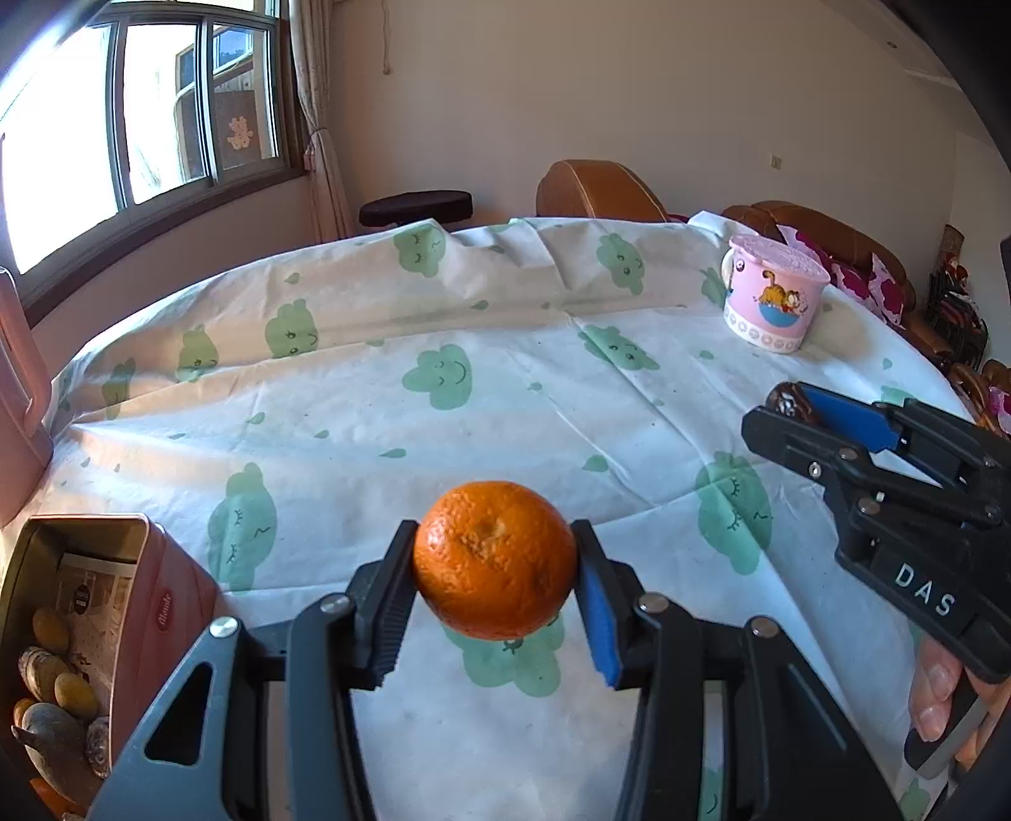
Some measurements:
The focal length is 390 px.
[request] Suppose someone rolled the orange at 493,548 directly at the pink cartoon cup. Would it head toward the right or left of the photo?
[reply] Right.
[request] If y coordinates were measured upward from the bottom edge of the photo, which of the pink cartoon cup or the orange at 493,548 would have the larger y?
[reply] The pink cartoon cup.
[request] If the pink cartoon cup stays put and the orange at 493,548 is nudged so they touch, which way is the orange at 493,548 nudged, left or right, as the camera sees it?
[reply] Right.
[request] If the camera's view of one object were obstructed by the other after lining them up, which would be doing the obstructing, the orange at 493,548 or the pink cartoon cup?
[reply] The orange.
